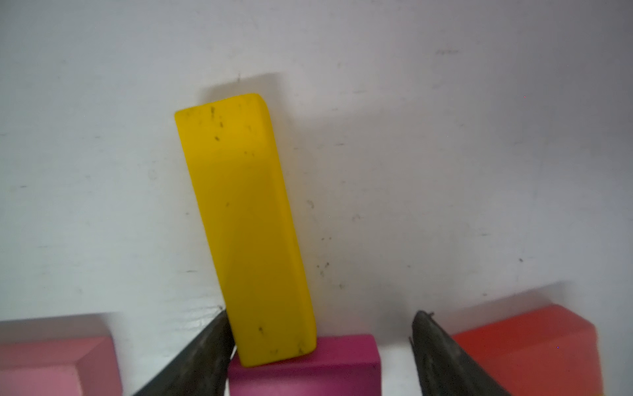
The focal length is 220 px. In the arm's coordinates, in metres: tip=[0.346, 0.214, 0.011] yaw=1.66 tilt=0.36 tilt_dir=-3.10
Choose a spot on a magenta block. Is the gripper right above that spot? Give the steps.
Magenta block: at (305, 364)
Going straight down, the gripper lands at: (327, 317)
Offset right in the picture ~ -0.009 m
Offset up in the picture ~ -0.009 m
Picture right, in the arm's axes = (cos(yaw), sin(yaw)) = (cos(1.66), sin(1.66)) = (-0.089, 0.996)
Picture up, in the arm's axes = (-sin(yaw), cos(yaw)) = (-0.996, -0.089)
Move = offset right * picture right + offset up * picture up = -0.009 * (-0.089, 0.996) + (-0.009) * (-0.996, -0.089) = (0.010, -0.008) m
Goal = tip + move = (0.346, 0.214) + (0.010, -0.008) = (0.356, 0.206) m
Length of the move = sqrt(0.010**2 + (-0.008)**2) = 0.013 m
Lined up (within 0.02 m)? 0.013 < 0.02, so yes
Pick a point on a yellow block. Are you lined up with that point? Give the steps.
Yellow block: at (244, 222)
Going straight down, the gripper lands at: (327, 317)
Offset right in the picture ~ -0.031 m
Offset up in the picture ~ 0.044 m
Picture right, in the arm's axes = (cos(yaw), sin(yaw)) = (cos(1.66), sin(1.66)) = (-0.089, 0.996)
Picture up, in the arm's axes = (-sin(yaw), cos(yaw)) = (-0.996, -0.089)
Move = offset right * picture right + offset up * picture up = -0.031 * (-0.089, 0.996) + 0.044 * (-0.996, -0.089) = (-0.041, -0.035) m
Goal = tip + move = (0.346, 0.214) + (-0.041, -0.035) = (0.305, 0.179) m
Length of the move = sqrt((-0.041)**2 + (-0.035)**2) = 0.054 m
Lined up (within 0.02 m)? 0.054 >= 0.02, so no
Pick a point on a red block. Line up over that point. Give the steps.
Red block: at (524, 349)
Going straight down, the gripper lands at: (327, 317)
Offset right in the picture ~ 0.077 m
Offset up in the picture ~ -0.004 m
Picture right, in the arm's axes = (cos(yaw), sin(yaw)) = (cos(1.66), sin(1.66)) = (-0.089, 0.996)
Picture up, in the arm's axes = (-sin(yaw), cos(yaw)) = (-0.996, -0.089)
Move = offset right * picture right + offset up * picture up = 0.077 * (-0.089, 0.996) + (-0.004) * (-0.996, -0.089) = (-0.003, 0.077) m
Goal = tip + move = (0.346, 0.214) + (-0.003, 0.077) = (0.343, 0.291) m
Length of the move = sqrt((-0.003)**2 + 0.077**2) = 0.077 m
Already lined up (within 0.02 m)? 0.077 >= 0.02, so no
